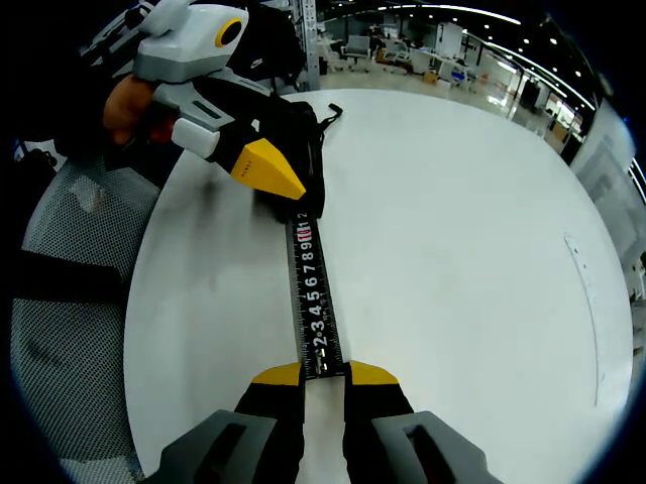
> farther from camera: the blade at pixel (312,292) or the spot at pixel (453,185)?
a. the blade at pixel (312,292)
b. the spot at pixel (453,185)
b.
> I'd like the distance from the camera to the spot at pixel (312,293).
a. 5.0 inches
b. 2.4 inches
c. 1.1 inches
a.
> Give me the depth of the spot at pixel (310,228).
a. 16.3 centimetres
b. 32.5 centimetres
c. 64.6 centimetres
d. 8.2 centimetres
a.
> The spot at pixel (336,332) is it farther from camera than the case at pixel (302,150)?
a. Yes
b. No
b.
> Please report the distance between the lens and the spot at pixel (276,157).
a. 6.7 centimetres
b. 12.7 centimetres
b.
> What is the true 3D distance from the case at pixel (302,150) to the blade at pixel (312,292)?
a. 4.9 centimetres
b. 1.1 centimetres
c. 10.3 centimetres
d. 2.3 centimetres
c.
